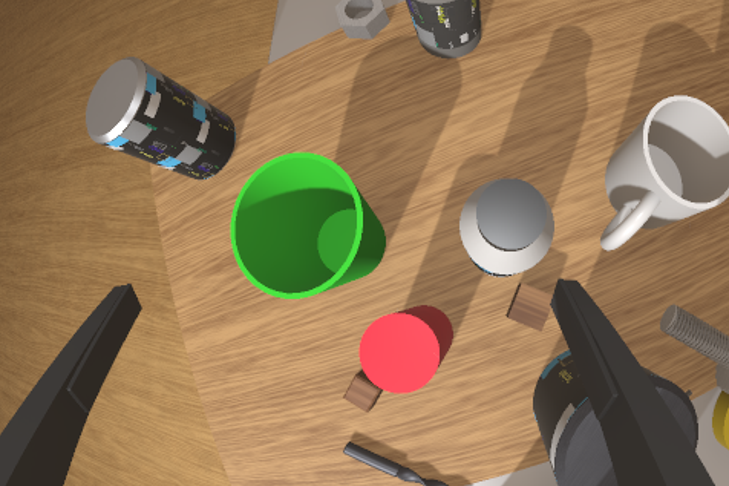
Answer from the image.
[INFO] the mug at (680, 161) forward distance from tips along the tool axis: 15 centimeters
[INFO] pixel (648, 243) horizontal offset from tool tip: 20 centimeters to the right
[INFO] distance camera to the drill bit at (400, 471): 27 centimeters
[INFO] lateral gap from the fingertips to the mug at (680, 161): 23 centimeters to the right
